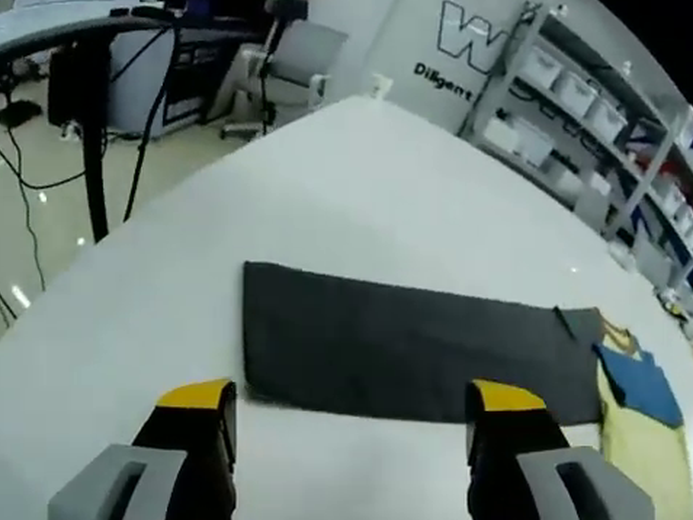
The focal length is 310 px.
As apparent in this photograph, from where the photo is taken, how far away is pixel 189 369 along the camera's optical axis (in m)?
0.123

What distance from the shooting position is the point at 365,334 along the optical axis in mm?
180

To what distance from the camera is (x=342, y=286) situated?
203mm

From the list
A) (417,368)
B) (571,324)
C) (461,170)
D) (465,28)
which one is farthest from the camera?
(465,28)

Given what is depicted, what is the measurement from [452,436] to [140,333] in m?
0.172

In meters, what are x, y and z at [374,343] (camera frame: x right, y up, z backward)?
(0.016, -0.049, -0.178)

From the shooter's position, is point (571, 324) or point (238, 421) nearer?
point (238, 421)

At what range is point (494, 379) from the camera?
7.36 inches

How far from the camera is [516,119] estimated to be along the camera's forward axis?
1.879m

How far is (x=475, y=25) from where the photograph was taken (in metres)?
1.798

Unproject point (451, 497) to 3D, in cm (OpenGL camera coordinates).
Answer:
(5.1, -12.1, -11.5)

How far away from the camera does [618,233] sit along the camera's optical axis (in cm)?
188.7

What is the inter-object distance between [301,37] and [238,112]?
73.2 cm

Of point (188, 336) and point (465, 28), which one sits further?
point (465, 28)

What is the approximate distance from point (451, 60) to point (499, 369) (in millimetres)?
2617

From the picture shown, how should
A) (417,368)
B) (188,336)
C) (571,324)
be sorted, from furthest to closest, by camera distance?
(571,324) > (417,368) > (188,336)

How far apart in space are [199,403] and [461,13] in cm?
280.5

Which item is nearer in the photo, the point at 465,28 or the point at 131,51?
the point at 131,51

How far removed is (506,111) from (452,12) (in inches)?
38.07

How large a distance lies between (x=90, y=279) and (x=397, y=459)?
0.612ft

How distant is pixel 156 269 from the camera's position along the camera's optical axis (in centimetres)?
15.4

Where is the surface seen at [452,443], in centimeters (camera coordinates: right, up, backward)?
(5.7, -10.2, -14.1)

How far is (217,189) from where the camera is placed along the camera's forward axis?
22.9 cm
